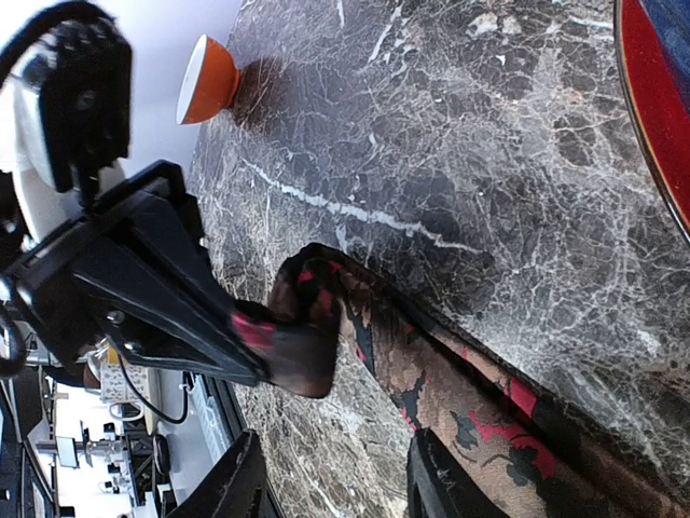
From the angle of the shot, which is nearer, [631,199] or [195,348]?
[631,199]

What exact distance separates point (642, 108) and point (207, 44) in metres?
0.413

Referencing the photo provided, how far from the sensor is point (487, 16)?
126 millimetres

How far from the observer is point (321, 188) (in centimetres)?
22.5

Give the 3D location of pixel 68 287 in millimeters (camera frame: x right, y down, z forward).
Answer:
(-103, 11, 116)

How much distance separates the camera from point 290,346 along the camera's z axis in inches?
4.59

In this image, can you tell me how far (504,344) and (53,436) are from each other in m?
3.603

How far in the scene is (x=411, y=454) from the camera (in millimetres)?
95

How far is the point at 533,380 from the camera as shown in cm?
10.7

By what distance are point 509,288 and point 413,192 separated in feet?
0.208

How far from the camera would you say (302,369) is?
11.8 centimetres

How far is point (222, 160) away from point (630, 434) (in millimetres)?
437

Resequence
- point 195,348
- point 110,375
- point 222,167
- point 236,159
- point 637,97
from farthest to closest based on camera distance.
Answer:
point 110,375, point 222,167, point 236,159, point 195,348, point 637,97

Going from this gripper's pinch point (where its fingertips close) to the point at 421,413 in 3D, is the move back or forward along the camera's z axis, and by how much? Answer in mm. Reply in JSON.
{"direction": "forward", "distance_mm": 35}

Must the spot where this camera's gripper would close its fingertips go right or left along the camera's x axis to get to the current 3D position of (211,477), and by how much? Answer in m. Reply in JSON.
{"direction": "left", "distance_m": 0.027}

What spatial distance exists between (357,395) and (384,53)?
0.185 m

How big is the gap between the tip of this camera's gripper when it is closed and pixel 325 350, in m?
0.034

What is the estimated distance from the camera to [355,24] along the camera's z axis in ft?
0.685

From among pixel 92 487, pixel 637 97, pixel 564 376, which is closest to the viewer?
pixel 637 97

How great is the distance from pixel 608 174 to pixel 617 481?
0.303 feet

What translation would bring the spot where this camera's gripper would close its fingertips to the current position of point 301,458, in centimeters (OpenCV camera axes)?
(-2.3, 8.0, 12.8)

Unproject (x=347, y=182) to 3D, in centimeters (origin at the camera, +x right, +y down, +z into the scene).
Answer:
(0.7, -4.3, 20.2)

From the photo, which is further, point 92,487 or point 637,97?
point 92,487

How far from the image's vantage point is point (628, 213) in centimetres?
8.5

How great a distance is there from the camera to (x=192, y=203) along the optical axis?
0.569 feet

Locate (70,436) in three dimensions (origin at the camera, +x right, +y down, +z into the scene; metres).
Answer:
(-2.267, 1.515, 2.353)

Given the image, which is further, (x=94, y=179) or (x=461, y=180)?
(x=461, y=180)
